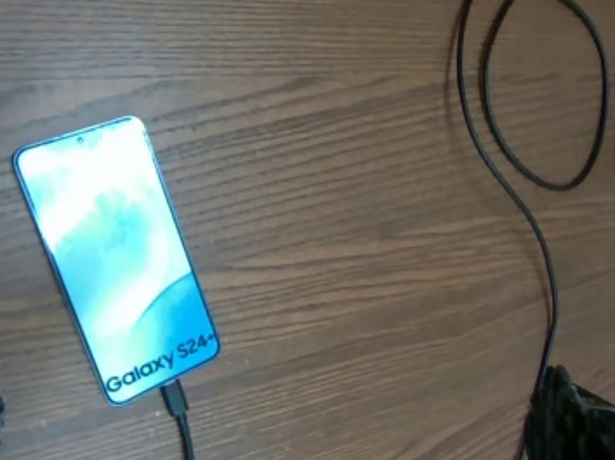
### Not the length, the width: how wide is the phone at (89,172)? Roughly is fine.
~7 cm

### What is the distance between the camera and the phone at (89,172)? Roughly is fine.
~32 cm

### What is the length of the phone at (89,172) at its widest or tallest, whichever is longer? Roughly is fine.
~16 cm

